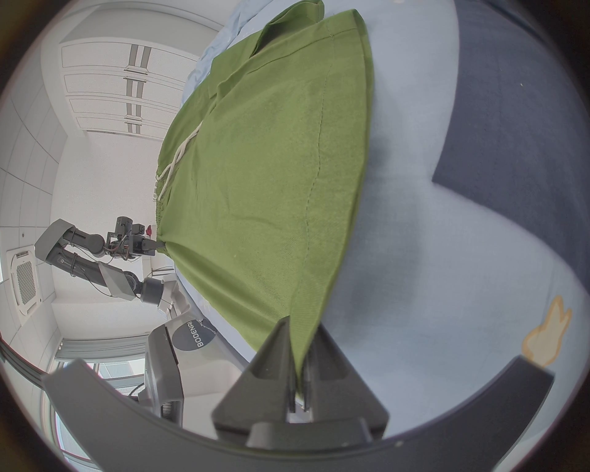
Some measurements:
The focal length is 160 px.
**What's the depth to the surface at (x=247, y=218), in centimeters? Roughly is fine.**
In camera coordinates, the surface at (x=247, y=218) has a depth of 12 centimeters.

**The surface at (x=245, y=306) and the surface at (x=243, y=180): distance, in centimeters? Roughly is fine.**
distance from the surface at (x=245, y=306) to the surface at (x=243, y=180) is roughly 11 centimeters

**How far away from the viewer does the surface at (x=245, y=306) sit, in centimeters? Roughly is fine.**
The z-distance from the camera to the surface at (x=245, y=306) is 12 centimeters.

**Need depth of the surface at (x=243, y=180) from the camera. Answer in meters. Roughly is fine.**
The depth of the surface at (x=243, y=180) is 0.12 meters.

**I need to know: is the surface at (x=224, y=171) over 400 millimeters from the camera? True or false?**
false

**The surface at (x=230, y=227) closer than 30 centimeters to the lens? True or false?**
true

